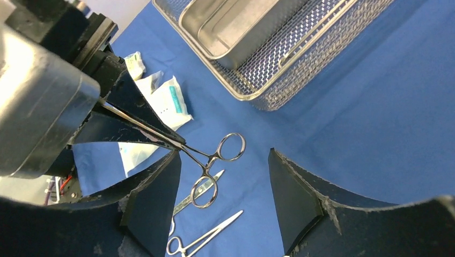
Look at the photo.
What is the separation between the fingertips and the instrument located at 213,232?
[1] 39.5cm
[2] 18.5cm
[2] 18.5cm
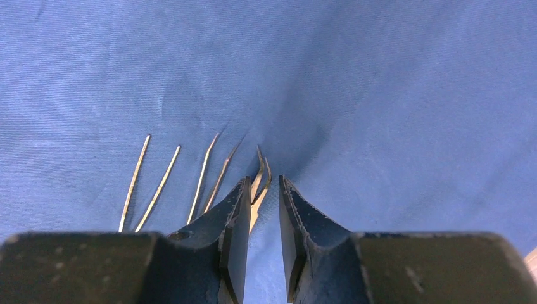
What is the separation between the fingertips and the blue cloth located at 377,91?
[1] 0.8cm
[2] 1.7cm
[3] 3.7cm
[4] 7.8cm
[4] 7.8cm
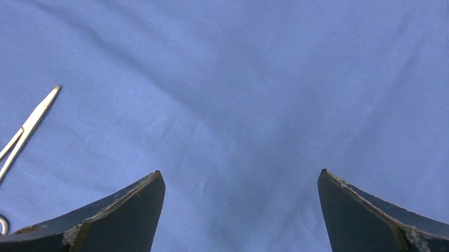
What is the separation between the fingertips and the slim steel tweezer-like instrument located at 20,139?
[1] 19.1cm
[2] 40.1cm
[1] 19.1cm
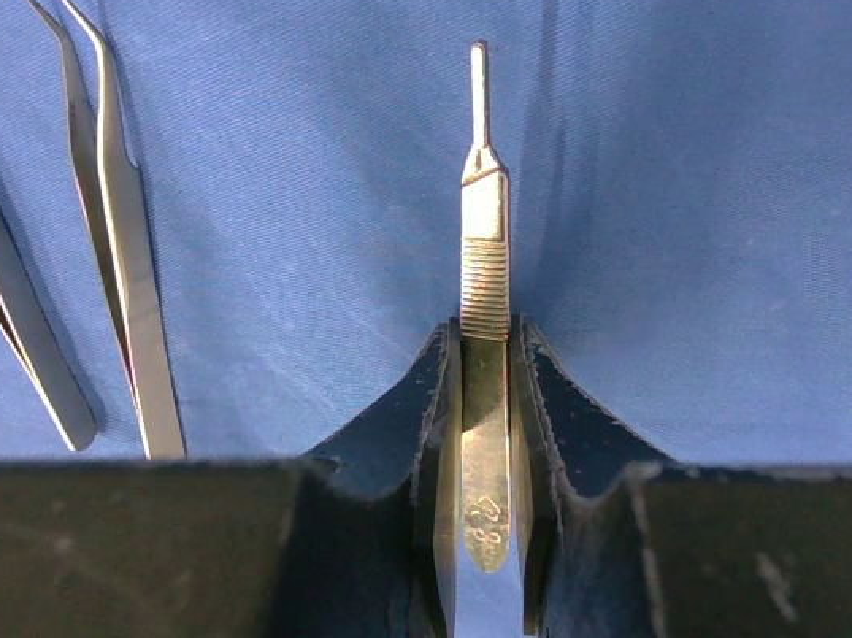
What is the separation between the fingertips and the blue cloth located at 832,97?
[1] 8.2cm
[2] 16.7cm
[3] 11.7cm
[1] 8.2cm
